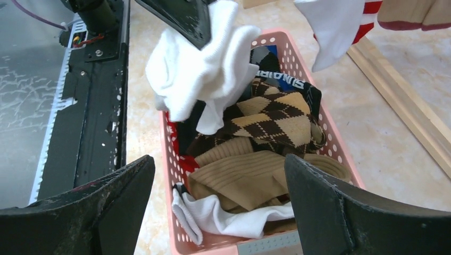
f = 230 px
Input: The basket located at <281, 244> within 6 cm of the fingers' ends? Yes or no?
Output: No
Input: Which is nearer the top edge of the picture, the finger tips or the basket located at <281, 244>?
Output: The finger tips
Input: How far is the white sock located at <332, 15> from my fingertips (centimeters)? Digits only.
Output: 18.7
